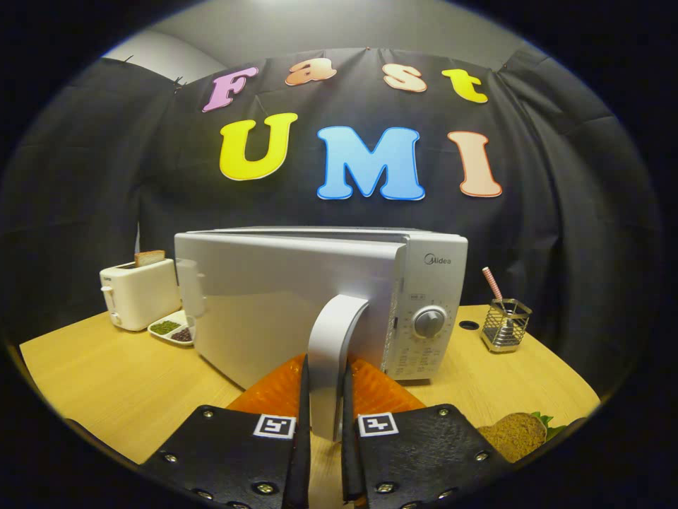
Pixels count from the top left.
Is point 311,158 located more distant from the camera compared to the two-part dish at 173,330?
yes
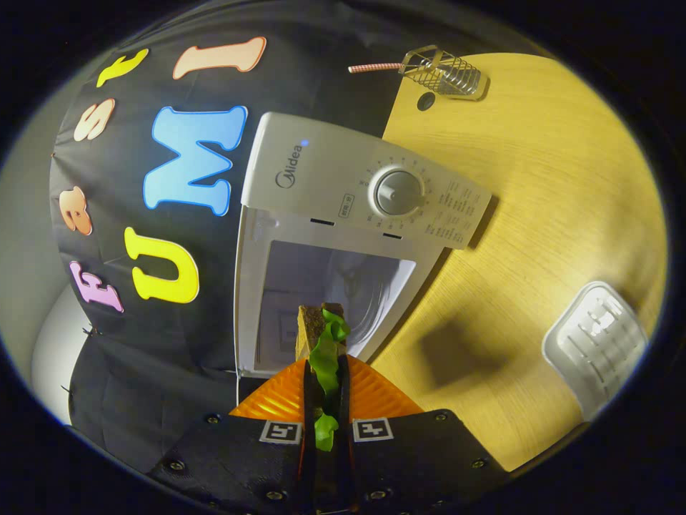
Is point 177,154 located more distant from the camera compared to the microwave at 356,208?
yes
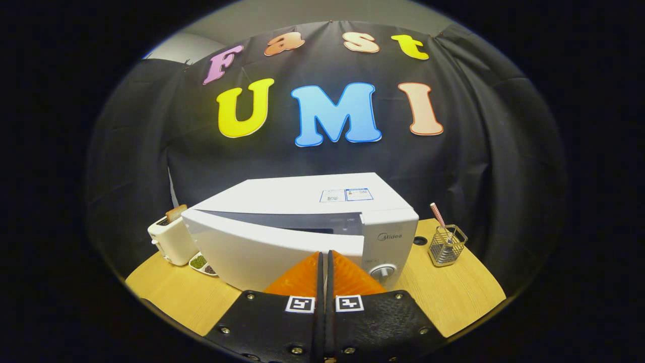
Is point 392,230 located more distant from the camera compared to the microwave door at 262,247?
yes
